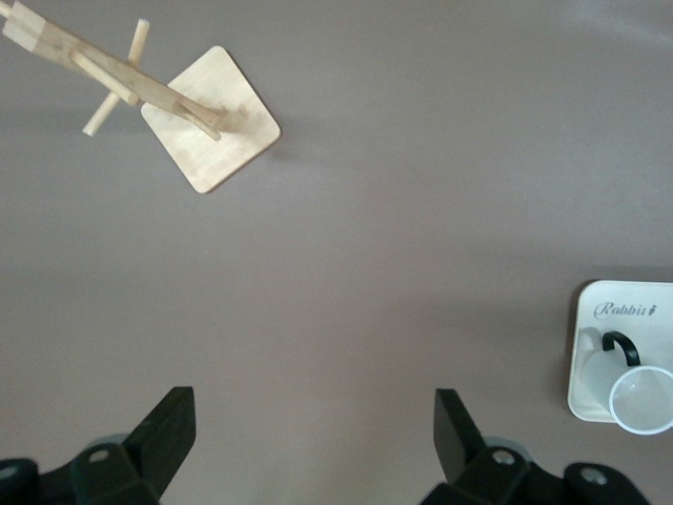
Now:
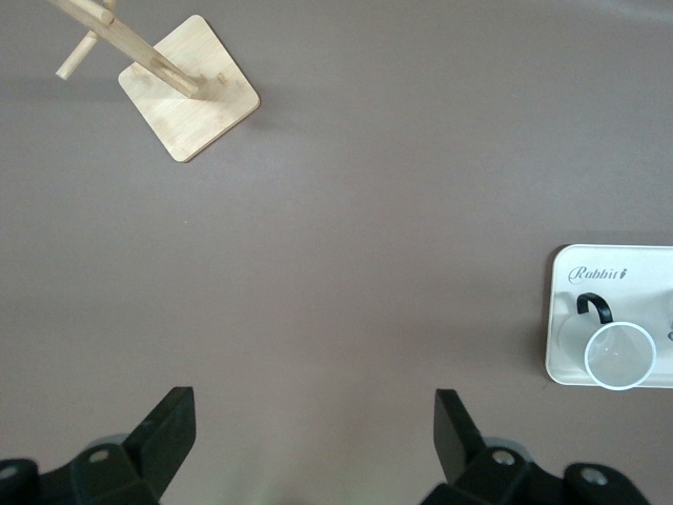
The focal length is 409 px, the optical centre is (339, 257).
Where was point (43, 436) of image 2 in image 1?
[73, 453]
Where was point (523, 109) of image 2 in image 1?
[551, 141]
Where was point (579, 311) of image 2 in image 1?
[605, 348]
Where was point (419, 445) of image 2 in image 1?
[436, 474]
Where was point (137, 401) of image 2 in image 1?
hidden
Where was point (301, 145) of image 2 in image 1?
[322, 177]
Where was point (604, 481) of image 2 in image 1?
on the gripper
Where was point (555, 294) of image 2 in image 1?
[580, 329]
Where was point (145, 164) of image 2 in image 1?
[167, 194]
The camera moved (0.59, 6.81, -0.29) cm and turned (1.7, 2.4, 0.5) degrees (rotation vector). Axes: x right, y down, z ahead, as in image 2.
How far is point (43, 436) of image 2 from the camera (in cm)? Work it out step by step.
Match in image 1: (73, 453)
Lens distortion: small
Without the rotation = (73, 453) rotated by (-1.7, -2.4, -0.5) degrees = (45, 477)
Disparity in y = 477 − 436 = 41 px
Pixels from centre = 477 − 257 = 220 px
Depth = (focal length × move down − pixels from centre × move ahead) ÷ disparity = (409 × 6.81 − 220 × (-0.29)) ÷ 41 = (2785.29 − (-63.8)) ÷ 41 = 2849.09 ÷ 41 = 69.5 cm
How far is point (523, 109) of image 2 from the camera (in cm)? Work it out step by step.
Match in image 1: (551, 141)
Lens distortion: small
Without the rotation = (551, 141) rotated by (-1.7, -2.4, -0.5) degrees = (527, 154)
Disparity in y = 154 − 109 = 45 px
Pixels from centre = 154 − 257 = -103 px
Depth = (focal length × move down − pixels from centre × move ahead) ÷ disparity = (409 × 6.81 − (-103) × (-0.29)) ÷ 45 = (2785.29 − 29.87) ÷ 45 = 2755.42 ÷ 45 = 61.2 cm
